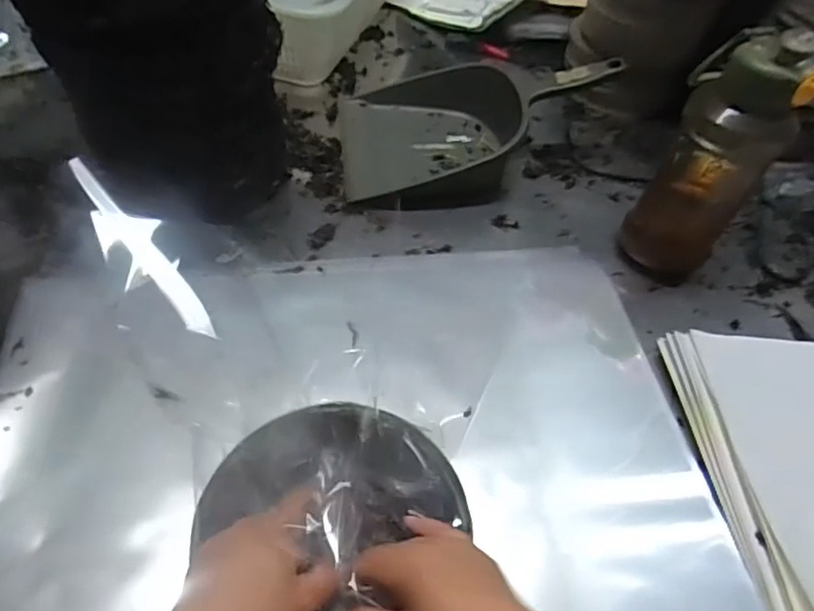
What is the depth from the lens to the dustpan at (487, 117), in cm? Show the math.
Edges: (342, 101), (602, 80)
Real size across the view ≈ 33.4 cm
Size in the image = √((602 − 342)² + (101 − 80)²) = 261 px
Focal length ≈ 580 px
Distance from the camera = focal length × real size ÷ size in the image = 580 × 33.4 ÷ 261 = 74.2 cm
